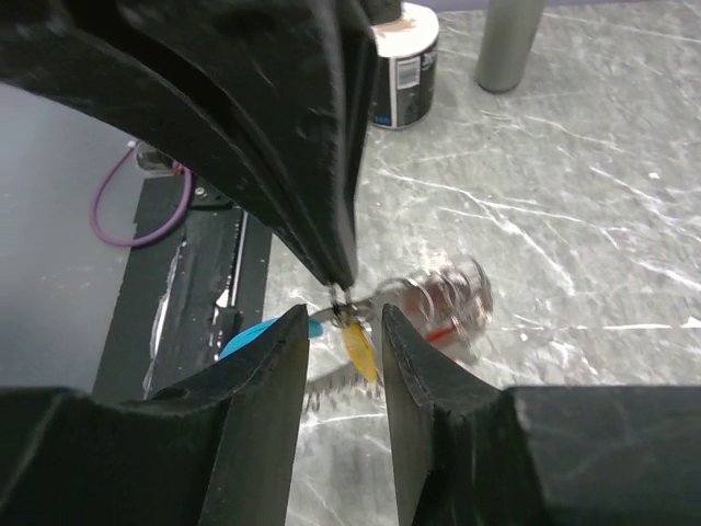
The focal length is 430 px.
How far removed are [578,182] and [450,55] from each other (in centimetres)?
26.2

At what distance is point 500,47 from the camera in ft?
1.68

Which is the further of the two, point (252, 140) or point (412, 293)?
point (412, 293)

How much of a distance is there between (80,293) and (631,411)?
0.53 m

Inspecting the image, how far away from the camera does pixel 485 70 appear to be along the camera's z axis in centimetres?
54.8

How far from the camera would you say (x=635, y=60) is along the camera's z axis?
576 millimetres

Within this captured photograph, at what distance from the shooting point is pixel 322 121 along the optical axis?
8.4 cm

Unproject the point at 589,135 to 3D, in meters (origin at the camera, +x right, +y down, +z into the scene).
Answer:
(0.282, -0.153, 0.520)

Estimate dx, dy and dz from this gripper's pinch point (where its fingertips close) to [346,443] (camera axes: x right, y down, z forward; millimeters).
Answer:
(-5, 140, 224)

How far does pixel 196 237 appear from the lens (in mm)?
484

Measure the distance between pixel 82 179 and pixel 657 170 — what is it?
690mm

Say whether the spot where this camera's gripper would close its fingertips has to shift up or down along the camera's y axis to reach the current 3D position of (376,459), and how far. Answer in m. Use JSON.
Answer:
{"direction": "down", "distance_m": 0.151}

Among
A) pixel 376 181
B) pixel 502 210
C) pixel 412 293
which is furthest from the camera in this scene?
pixel 376 181

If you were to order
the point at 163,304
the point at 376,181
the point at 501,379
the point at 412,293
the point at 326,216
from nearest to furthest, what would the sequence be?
the point at 326,216
the point at 412,293
the point at 501,379
the point at 163,304
the point at 376,181

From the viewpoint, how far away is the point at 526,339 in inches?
16.03

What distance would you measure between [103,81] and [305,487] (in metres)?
0.37

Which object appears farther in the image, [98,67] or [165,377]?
[165,377]

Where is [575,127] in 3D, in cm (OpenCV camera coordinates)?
(26.8, -16.4, 52.7)

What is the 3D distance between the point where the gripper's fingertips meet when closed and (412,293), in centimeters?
2.7

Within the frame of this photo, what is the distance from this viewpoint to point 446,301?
0.526 feet

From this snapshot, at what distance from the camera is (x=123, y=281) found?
461mm

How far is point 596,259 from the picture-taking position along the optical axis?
1.451ft

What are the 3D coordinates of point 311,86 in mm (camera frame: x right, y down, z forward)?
(-8, -30, 73)

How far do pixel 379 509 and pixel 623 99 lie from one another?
0.56 metres

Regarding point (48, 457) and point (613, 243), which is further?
point (613, 243)

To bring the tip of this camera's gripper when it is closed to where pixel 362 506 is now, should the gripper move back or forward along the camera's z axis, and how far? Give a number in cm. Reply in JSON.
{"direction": "forward", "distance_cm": 20.1}
